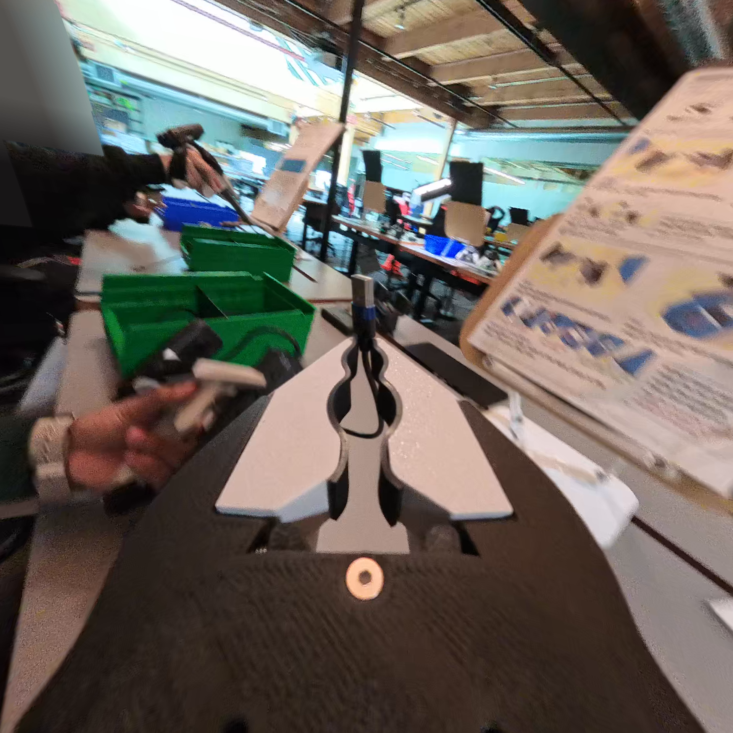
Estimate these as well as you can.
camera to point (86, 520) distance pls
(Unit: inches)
10.8 in
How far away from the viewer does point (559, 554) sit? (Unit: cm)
5.7 cm
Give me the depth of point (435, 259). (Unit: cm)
212.6 cm
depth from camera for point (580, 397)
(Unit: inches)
12.9 in
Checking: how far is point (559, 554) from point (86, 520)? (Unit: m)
0.374 m
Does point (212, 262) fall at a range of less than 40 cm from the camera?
no
